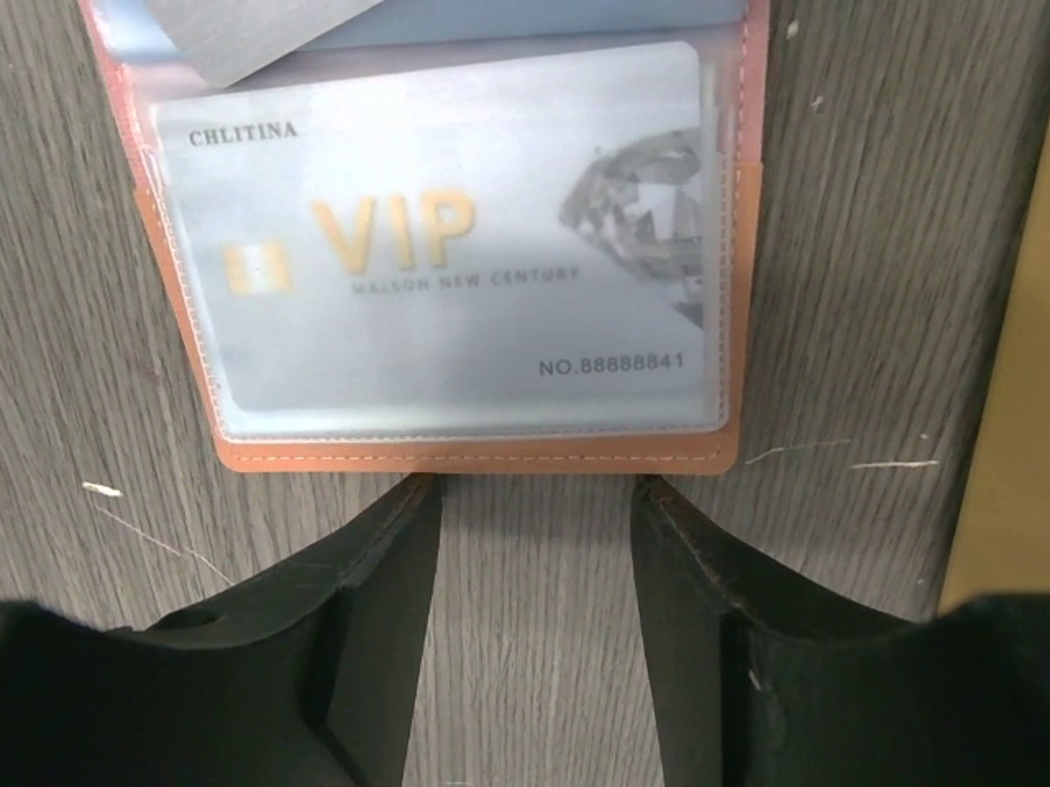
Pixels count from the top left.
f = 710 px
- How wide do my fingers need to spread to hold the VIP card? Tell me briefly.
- About 6.2 centimeters, judging by the image.
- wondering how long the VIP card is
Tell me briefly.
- 9.2 centimeters or so.
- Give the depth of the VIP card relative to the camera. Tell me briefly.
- Somewhere near 11.5 centimeters.
